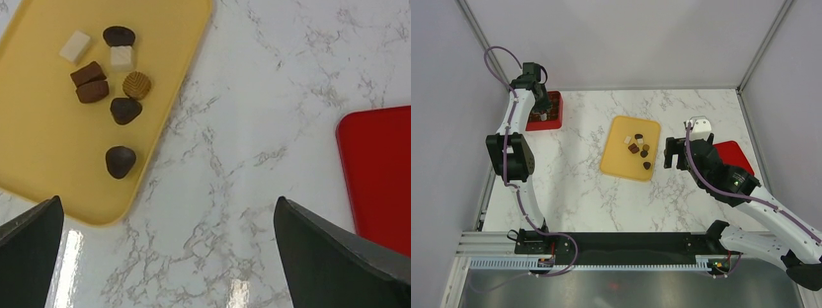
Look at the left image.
Q: Tell me how much farther the gripper must advance to line up with the chocolate located at (125, 111).
A: About 224 mm.
Q: Compared with the jaws, is the chocolate located at (125, 111) on the left or the right?
A: Left.
